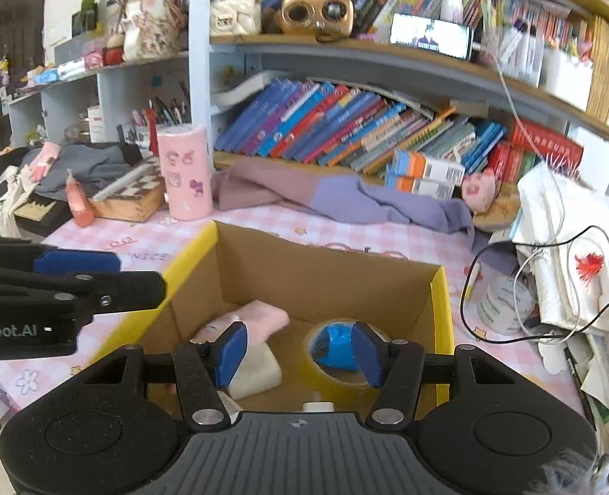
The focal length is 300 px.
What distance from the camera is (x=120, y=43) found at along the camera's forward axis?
0.55m

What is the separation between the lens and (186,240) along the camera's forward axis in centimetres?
46.0

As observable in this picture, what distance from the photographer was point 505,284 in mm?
357

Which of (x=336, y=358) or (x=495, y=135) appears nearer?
(x=336, y=358)

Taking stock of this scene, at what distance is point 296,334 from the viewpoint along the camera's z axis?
32.6 centimetres

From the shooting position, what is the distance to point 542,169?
15.02 inches

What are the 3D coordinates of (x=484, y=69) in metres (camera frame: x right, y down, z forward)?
(0.305, -0.302, 0.387)

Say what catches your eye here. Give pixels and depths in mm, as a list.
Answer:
- yellow cardboard box (440,306): 228 mm
- pink cylinder holder (187,173): 459 mm
- purple cloth (348,200): 520 mm
- orange bottle (78,206): 456 mm
- white block (256,371): 253 mm
- tape roll (506,306): 322 mm

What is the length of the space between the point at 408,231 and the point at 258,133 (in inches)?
15.09

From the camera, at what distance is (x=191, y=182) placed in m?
0.47

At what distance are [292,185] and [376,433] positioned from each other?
0.51m

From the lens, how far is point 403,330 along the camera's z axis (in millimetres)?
304

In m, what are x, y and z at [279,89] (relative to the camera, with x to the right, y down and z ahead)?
(-0.050, -0.333, 0.583)

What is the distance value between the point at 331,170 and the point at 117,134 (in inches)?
26.37

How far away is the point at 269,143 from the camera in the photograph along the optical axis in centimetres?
65.2

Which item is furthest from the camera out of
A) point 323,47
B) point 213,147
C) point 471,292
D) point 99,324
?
point 213,147

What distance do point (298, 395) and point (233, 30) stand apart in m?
0.60
